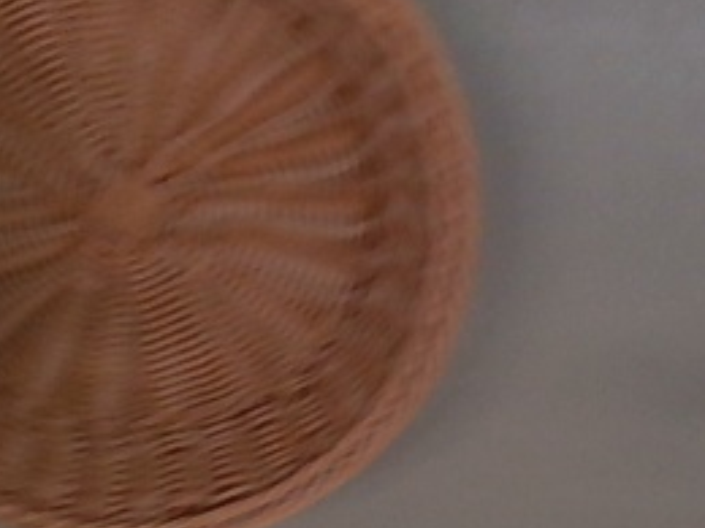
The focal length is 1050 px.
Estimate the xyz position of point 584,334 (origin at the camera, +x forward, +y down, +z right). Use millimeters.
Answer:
(495, 33, 107)

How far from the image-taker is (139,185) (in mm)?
463

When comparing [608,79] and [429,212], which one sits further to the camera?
[608,79]

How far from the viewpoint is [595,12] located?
46.0 cm

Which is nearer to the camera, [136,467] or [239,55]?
[239,55]

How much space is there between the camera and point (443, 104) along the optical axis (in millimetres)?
419

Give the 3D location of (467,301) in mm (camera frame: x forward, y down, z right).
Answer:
(491, 17, 53)

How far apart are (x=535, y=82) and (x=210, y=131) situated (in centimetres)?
14.4

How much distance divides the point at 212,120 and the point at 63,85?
67 mm

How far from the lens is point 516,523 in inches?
20.40

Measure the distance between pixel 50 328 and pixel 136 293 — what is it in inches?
1.75

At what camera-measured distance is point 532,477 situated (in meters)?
0.512

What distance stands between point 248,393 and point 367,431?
0.206ft

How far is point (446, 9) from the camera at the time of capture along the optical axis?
1.500ft

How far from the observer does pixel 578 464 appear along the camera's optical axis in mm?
512

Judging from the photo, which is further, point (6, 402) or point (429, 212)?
point (6, 402)

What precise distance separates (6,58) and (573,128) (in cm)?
25.0

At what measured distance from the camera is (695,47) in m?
0.465

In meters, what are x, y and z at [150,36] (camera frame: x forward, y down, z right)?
(0.448, -0.098, -0.087)

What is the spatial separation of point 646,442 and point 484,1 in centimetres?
22.2

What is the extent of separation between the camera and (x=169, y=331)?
1.569ft
